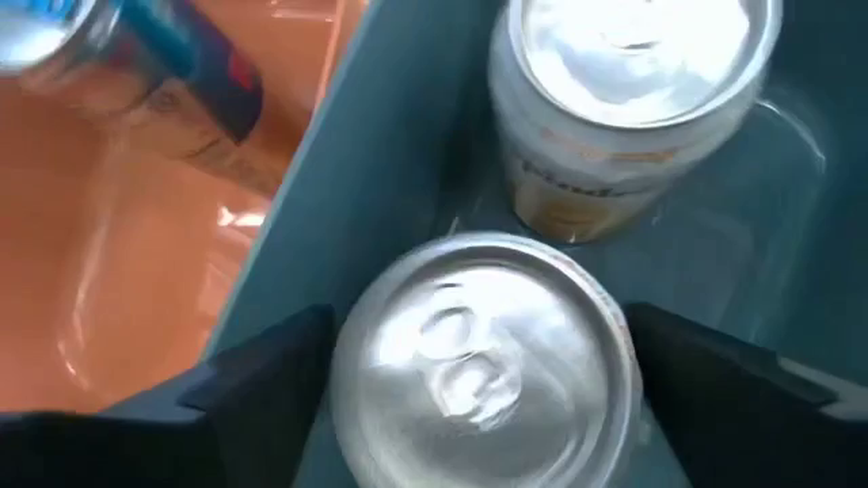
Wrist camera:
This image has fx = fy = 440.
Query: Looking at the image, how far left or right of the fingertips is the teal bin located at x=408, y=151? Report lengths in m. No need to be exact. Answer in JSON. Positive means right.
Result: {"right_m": -0.02}
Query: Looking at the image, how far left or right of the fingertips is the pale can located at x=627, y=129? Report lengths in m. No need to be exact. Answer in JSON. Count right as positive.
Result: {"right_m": 0.03}
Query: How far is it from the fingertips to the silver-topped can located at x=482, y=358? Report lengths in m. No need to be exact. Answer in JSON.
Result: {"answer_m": 0.02}
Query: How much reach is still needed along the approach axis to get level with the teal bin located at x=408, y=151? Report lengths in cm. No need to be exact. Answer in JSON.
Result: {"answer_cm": 6}
